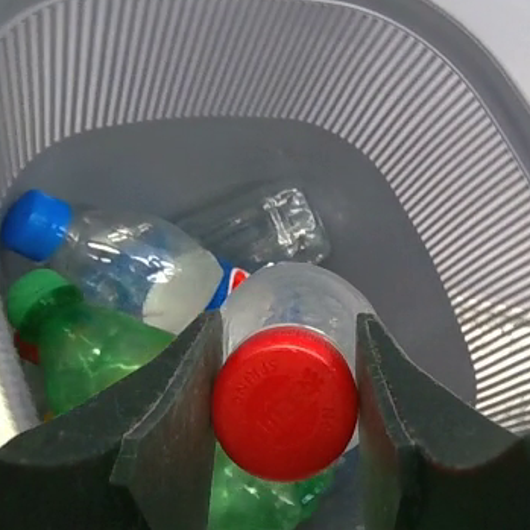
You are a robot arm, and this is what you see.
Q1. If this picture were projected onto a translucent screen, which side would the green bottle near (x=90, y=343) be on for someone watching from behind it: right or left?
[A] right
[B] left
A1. [A]

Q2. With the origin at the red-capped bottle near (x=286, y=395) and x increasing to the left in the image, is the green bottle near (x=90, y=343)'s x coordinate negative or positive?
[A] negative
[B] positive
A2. [B]

